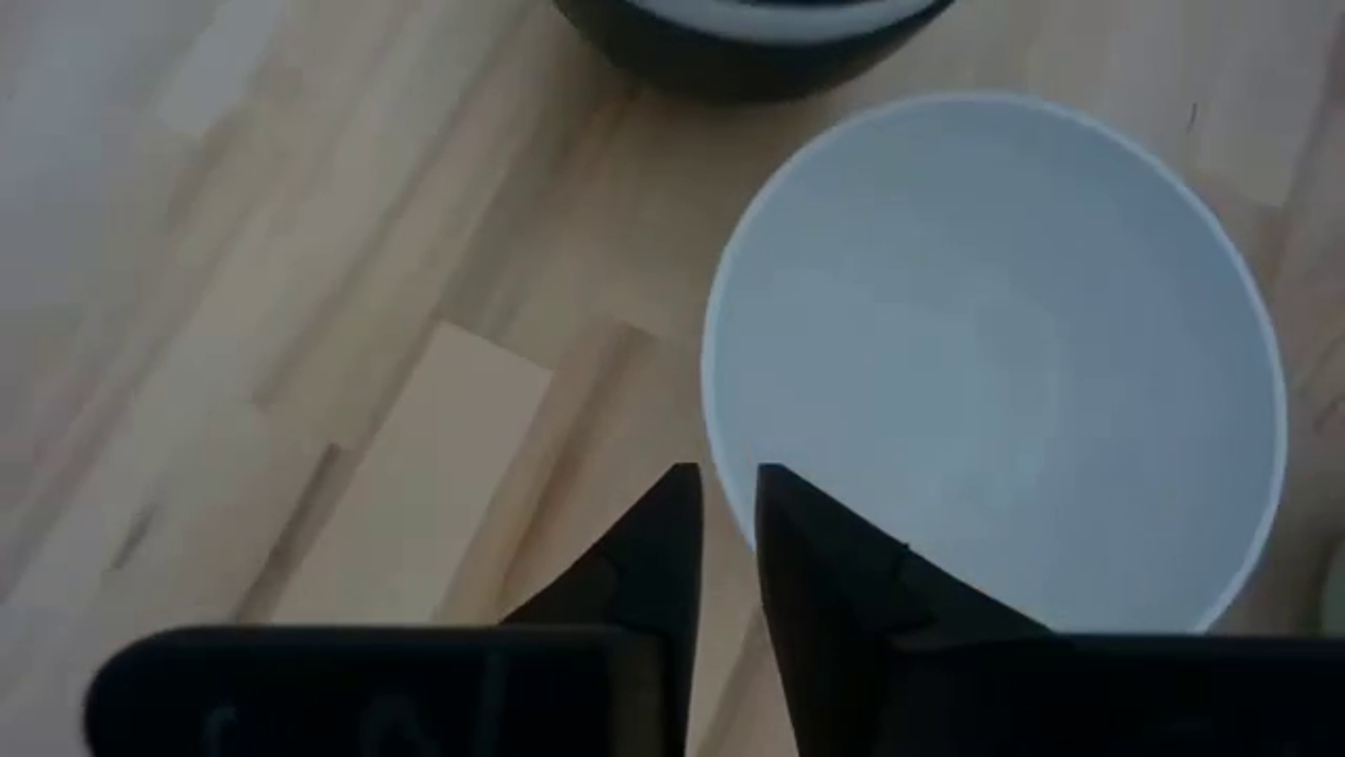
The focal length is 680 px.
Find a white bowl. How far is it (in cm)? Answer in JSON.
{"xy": [999, 360], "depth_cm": 23.0}
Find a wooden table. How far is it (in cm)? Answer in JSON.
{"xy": [316, 274], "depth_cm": 22.1}
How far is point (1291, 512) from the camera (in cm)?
25.7
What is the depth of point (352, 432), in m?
0.215
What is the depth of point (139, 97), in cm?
22.3
